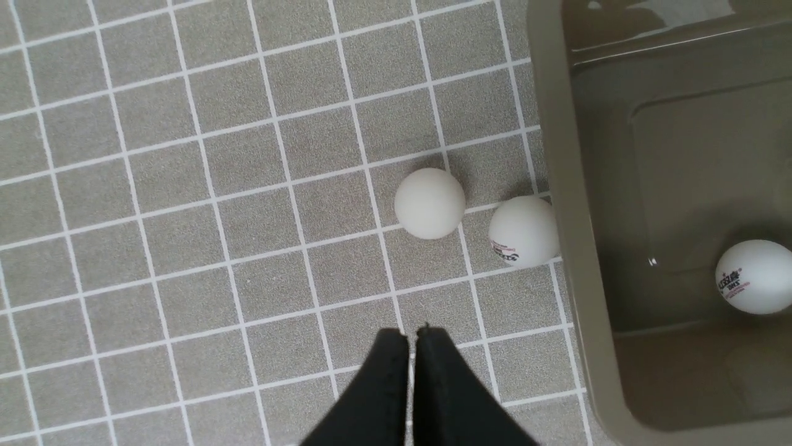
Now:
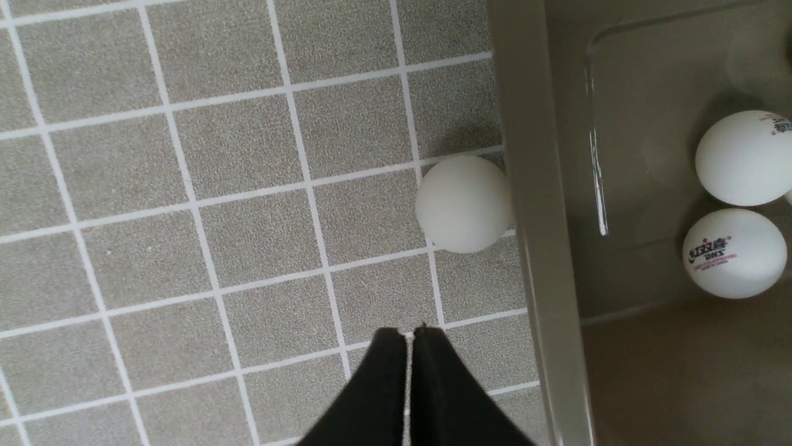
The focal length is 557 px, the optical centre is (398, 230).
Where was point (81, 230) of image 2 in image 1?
[232, 265]
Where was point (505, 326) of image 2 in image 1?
[537, 342]
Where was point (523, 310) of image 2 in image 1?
[553, 327]
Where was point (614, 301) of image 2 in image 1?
[630, 321]
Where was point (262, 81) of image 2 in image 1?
[348, 162]
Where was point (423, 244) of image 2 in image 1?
[465, 273]
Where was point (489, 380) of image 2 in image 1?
[528, 388]
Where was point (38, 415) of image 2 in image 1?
[193, 400]
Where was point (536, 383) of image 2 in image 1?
[570, 392]
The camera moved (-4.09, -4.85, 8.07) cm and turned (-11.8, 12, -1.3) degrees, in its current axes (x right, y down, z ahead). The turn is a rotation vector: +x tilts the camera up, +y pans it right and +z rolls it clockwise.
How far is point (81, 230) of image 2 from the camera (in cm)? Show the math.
Match in image 1: (232, 265)
Lens distortion: small
Without the rotation = (232, 265) rotated by (11.8, -12, 1.3) degrees = (92, 142)
Disparity in y = 142 - 230 = -88 px
Pixels from centre = 142 - 230 = -88 px
Depth = (focal length · move down - pixels from centre · move ahead) / disparity = (557 · (-4.85) - (-88) · 8.07) / (-88) = (-2701.45 - (-710.16)) / (-88) = -1991.29 / (-88) = 22.6 cm
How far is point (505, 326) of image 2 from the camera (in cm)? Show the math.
Match in image 1: (537, 342)
Lens distortion: small
Without the rotation = (537, 342) rotated by (11.8, -12, 1.3) degrees = (415, 226)
Disparity in y = 226 - 326 = -100 px
Pixels from centre = 226 - 230 = -4 px
Depth = (focal length · move down - pixels from centre · move ahead) / disparity = (557 · (-4.85) - (-4) · 8.07) / (-100) = (-2701.45 - (-32.28)) / (-100) = -2669.17 / (-100) = 26.7 cm
